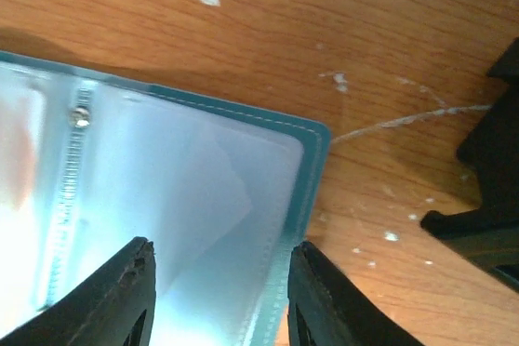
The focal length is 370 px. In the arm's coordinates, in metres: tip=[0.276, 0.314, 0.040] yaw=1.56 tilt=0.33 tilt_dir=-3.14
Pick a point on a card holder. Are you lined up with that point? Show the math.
Card holder: at (55, 161)
Going straight down, the gripper lands at: (227, 217)
Gap right in the image ≈ -0.053 m
Gap up in the image ≈ 0.021 m
Image right, in the arm's axes = (cos(yaw), sin(yaw)) = (cos(1.56), sin(1.56)) = (0.011, 1.000)
Image up, in the arm's axes = (-sin(yaw), cos(yaw)) = (-1.000, 0.011)
Move = gap right × image right + gap up × image up = -0.053 × (0.011, 1.000) + 0.021 × (-1.000, 0.011) = (-0.022, -0.053) m
Target = tip + move = (0.276, 0.314) + (-0.022, -0.053) = (0.254, 0.261) m
Distance to move = √((-0.022)² + (-0.053)²) = 0.057 m
Lined up (within 0.02 m)? 0.057 ≥ 0.02, so no
